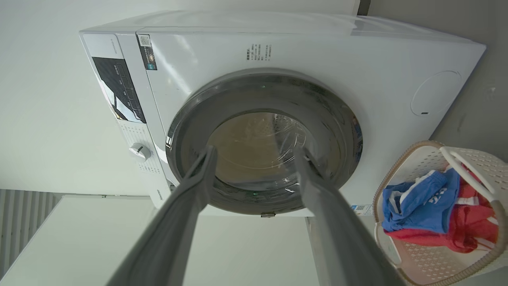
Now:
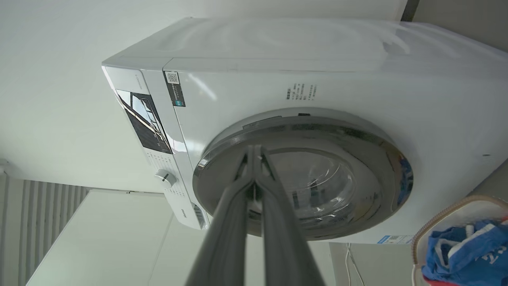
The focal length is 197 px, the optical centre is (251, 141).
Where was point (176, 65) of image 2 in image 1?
[148, 30]
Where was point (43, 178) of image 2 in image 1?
[10, 184]
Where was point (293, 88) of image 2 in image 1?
[251, 49]
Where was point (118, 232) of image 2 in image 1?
[93, 236]
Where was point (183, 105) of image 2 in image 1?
[155, 68]
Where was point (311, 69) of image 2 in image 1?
[265, 32]
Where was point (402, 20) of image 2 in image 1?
[358, 14]
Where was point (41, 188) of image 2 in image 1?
[8, 197]
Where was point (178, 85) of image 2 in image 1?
[150, 47]
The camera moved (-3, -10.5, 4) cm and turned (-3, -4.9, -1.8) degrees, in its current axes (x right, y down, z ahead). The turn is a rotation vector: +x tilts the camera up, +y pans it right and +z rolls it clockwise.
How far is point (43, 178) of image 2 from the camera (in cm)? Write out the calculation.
In image 1: (10, 184)
Lens distortion: too large to triangulate
Depth by eye ≈ 166.7 cm
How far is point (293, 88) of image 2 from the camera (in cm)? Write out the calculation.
In image 1: (251, 49)
Lens distortion: small
Corrected for the turn = (251, 49) rotated by (3, 4.9, 1.8) degrees = (271, 36)
Disparity in y = 36 - 88 = -52 px
Pixels from centre = 36 - 141 = -105 px
Depth = (focal length · move down - pixels from centre · move ahead) / disparity = (197 · (-10.5) - (-105) · 4) / (-52) = (-2068.5 - (-420)) / (-52) = -1648.5 / (-52) = 31.7 cm
